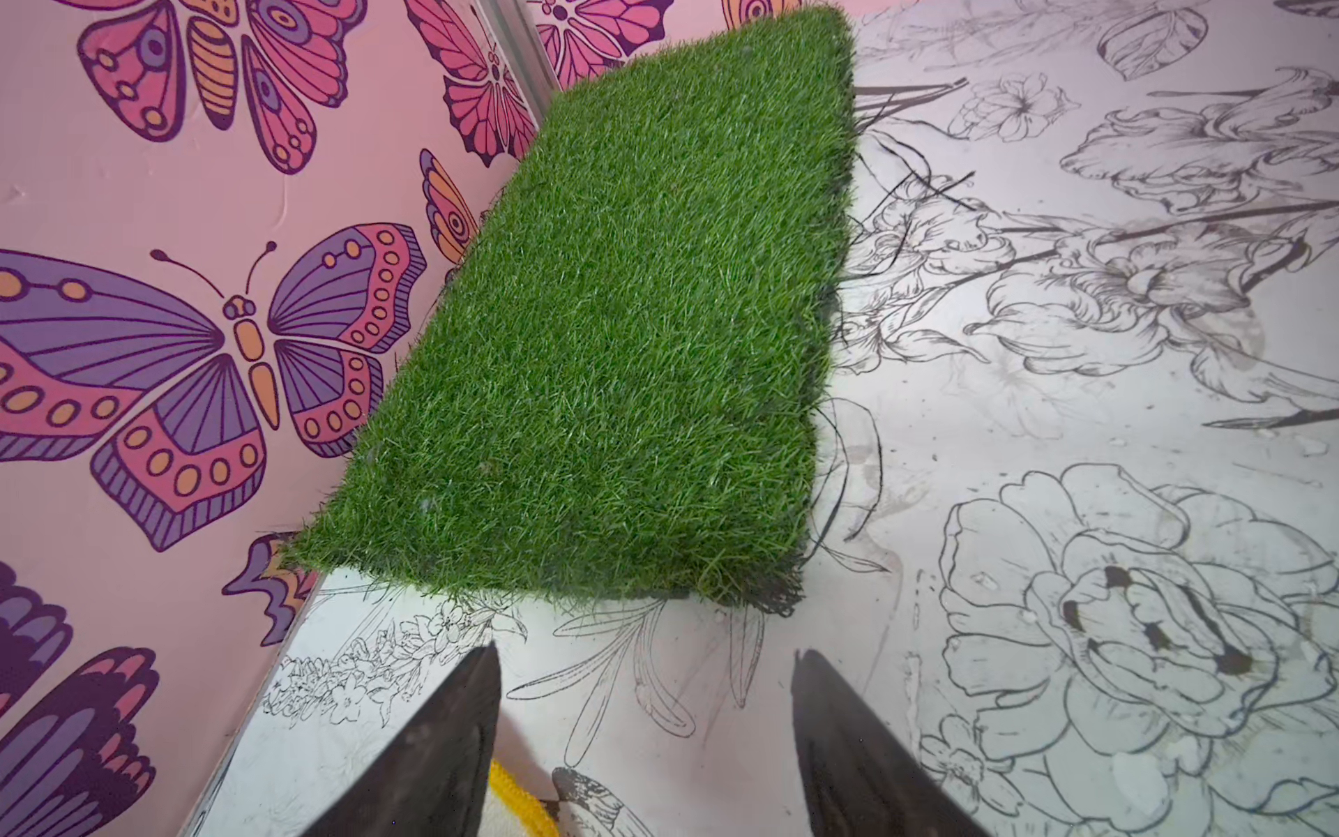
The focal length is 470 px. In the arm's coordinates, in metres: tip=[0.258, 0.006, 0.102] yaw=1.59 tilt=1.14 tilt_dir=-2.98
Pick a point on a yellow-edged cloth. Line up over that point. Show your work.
Yellow-edged cloth: at (517, 793)
Where the gripper would land: (729, 723)
Error right in the picture: about -0.078 m
Error up in the picture: about -0.018 m
Picture right, in the arm's axes = (cos(yaw), sin(yaw)) = (cos(1.59), sin(1.59)) = (-0.019, 1.000)
Picture up, in the arm's axes = (-sin(yaw), cos(yaw)) = (-1.000, -0.019)
Move = error right * picture right + error up * picture up = -0.078 * (-0.019, 1.000) + (-0.018) * (-1.000, -0.019) = (0.019, -0.078) m
Target = tip + move = (0.258, 0.006) + (0.019, -0.078) = (0.277, -0.072) m
Length of the move = sqrt(0.019^2 + (-0.078)^2) = 0.080 m
Lined up to begin with (within 0.02 m)? 0.080 >= 0.02, so no
